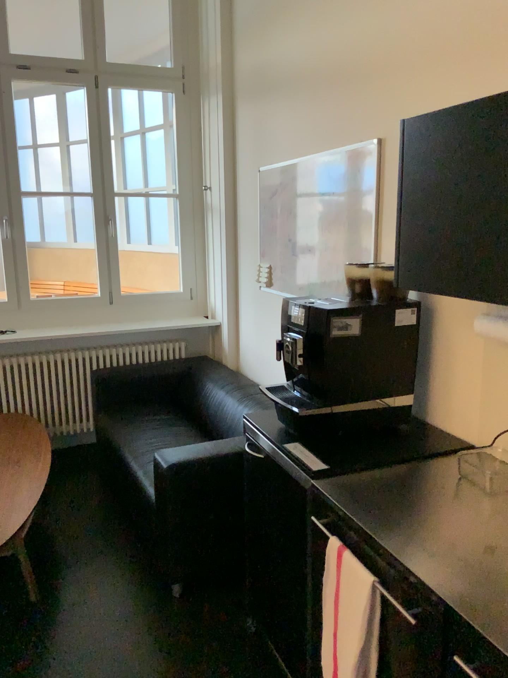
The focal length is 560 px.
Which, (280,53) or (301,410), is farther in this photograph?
(280,53)

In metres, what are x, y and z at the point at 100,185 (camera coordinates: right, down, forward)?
(-1.08, -1.04, 3.99)

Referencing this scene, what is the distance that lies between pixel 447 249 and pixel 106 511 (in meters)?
2.58

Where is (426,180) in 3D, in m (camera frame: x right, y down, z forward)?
(0.43, -0.38, 1.41)

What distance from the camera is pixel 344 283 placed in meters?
2.42

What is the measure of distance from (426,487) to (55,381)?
3.06m

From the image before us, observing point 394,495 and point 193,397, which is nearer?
point 394,495

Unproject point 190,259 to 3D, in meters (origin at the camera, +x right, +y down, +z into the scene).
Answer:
(-0.48, -0.56, 4.36)

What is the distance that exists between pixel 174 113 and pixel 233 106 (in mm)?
862

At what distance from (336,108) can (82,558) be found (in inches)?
94.8

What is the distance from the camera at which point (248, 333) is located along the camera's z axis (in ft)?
11.7

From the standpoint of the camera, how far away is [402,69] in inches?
78.2

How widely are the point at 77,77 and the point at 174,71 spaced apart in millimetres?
725

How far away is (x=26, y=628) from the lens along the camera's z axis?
7.50 ft

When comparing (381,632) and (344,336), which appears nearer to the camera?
(381,632)

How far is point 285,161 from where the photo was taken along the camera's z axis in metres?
2.91

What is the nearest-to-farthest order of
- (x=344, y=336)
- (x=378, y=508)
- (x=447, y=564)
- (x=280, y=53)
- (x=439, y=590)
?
1. (x=439, y=590)
2. (x=447, y=564)
3. (x=378, y=508)
4. (x=344, y=336)
5. (x=280, y=53)

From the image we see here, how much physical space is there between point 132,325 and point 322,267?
1857 mm

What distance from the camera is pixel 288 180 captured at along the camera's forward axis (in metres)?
2.90

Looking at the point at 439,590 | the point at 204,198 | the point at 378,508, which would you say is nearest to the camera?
the point at 439,590

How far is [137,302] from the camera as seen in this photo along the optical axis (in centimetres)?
428

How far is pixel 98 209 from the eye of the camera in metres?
4.03

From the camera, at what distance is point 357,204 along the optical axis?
2334 mm
